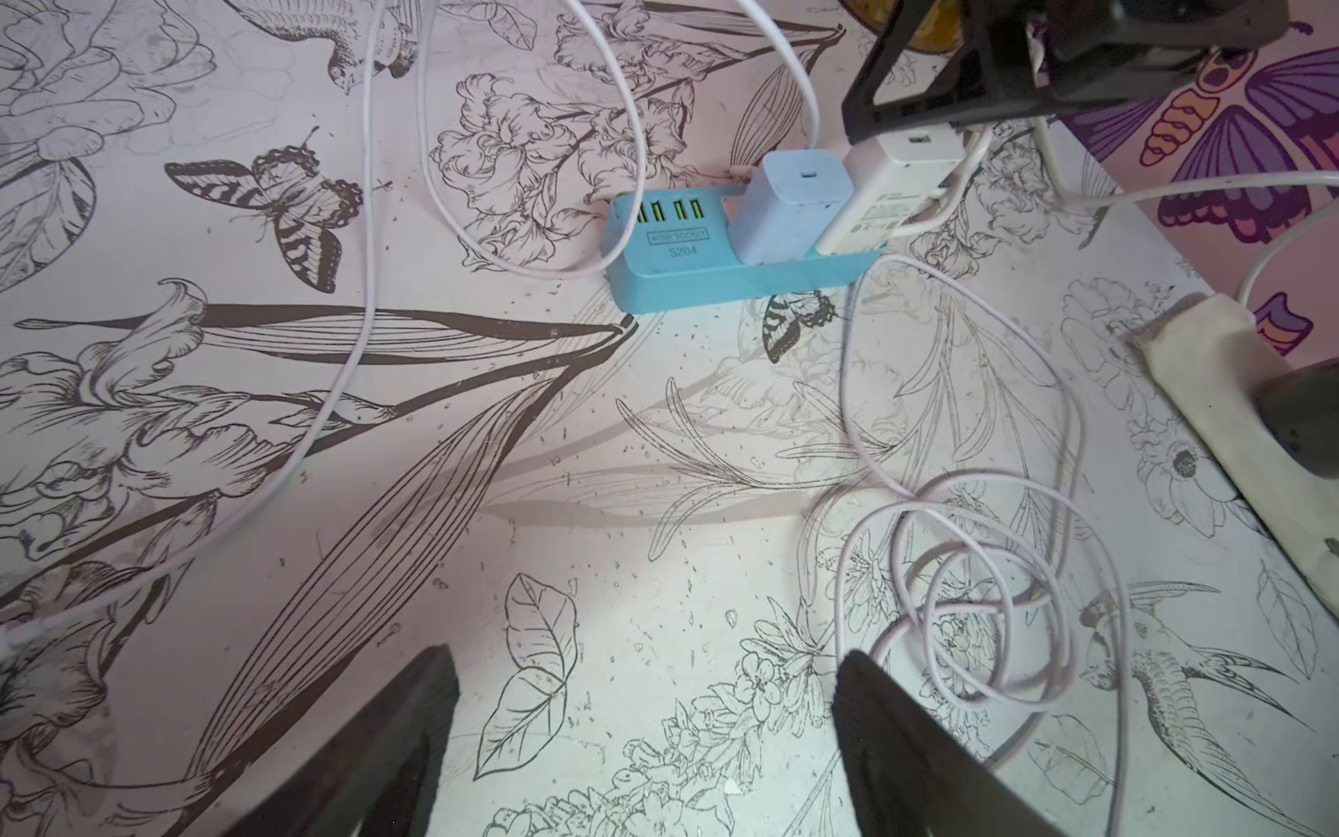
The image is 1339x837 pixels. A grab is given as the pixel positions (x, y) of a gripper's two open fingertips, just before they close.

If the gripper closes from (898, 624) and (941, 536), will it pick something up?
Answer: No

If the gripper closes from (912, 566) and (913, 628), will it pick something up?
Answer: No

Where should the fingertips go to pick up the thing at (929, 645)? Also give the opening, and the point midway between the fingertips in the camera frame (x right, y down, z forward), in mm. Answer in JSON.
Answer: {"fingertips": [[944, 734], [977, 654]], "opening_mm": 40, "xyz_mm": [145, 122, 217]}

